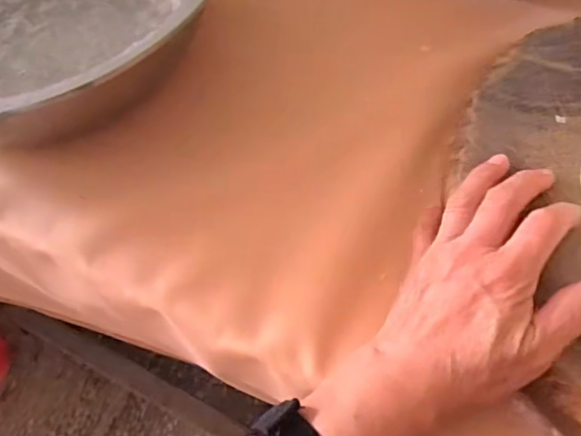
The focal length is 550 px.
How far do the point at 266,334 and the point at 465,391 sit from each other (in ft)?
0.383

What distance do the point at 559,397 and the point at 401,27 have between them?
31.0cm

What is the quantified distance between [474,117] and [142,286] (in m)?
0.248

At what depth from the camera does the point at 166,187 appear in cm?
38.8

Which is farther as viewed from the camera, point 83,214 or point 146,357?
point 146,357

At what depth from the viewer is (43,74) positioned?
1.587 ft

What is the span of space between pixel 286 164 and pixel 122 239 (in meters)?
0.128

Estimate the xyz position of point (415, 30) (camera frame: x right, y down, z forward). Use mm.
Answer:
(105, -162, 467)

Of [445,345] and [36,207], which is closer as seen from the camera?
[445,345]

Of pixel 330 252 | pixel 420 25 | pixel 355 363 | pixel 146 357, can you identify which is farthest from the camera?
pixel 146 357

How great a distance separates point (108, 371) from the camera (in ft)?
3.312

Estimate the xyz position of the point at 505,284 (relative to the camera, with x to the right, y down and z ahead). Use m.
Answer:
(0.105, 0.031, 0.289)

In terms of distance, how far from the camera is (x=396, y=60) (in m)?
0.451

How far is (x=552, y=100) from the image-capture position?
38.1 centimetres

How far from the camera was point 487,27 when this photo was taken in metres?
0.462

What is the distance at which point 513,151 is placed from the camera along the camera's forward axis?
35.8 cm

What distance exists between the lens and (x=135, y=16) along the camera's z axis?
523 mm

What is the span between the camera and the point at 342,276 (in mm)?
361

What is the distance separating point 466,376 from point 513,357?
2.4 centimetres

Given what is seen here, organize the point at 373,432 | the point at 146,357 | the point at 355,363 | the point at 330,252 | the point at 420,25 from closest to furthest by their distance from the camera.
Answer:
1. the point at 373,432
2. the point at 355,363
3. the point at 330,252
4. the point at 420,25
5. the point at 146,357

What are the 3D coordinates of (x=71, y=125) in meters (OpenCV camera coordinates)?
(-0.163, -0.069, 0.387)

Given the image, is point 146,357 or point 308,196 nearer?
point 308,196
